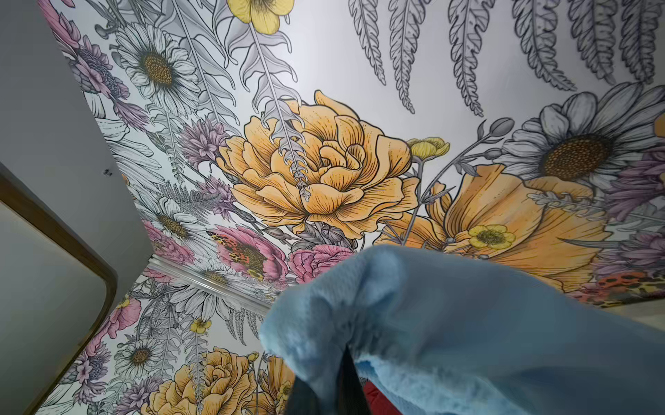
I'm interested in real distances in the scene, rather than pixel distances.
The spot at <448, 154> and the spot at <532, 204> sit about 0.13m from each other.
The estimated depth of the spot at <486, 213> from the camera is 0.33m.
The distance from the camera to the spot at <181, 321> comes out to 0.87m.
